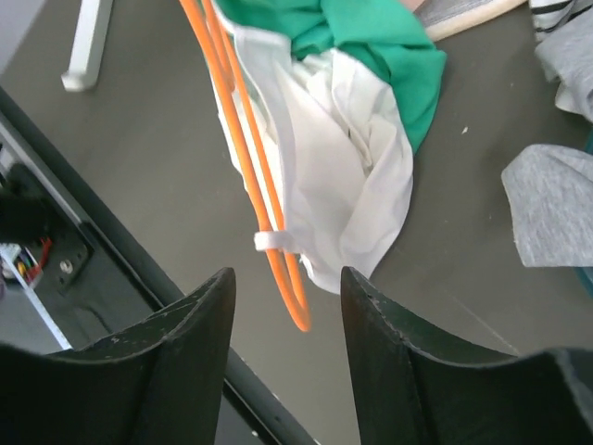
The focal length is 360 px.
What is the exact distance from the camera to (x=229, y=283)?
0.429ft

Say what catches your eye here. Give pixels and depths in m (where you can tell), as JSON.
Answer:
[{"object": "hanger", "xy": [243, 158]}, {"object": "green garment", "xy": [371, 37], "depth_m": 0.289}]

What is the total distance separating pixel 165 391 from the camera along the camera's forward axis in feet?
0.22

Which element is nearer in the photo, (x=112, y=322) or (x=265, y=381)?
(x=265, y=381)

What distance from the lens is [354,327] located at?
11.4 centimetres

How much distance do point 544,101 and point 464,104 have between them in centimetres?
6.0

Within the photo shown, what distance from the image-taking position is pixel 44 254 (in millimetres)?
457

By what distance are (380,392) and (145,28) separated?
0.51 metres

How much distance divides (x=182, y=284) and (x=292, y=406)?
0.559 ft

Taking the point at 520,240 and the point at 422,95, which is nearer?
the point at 520,240

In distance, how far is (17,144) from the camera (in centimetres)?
51.4

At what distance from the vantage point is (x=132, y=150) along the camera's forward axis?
0.44m

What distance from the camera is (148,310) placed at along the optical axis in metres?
0.41

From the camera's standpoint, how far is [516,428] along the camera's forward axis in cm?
3.9

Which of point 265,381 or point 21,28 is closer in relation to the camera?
point 265,381

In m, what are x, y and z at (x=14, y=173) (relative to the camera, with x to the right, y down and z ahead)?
(-0.389, -0.071, 0.495)

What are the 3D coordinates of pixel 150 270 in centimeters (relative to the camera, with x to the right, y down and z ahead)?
(-17.0, 5.2, 42.2)

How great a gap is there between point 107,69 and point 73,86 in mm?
46
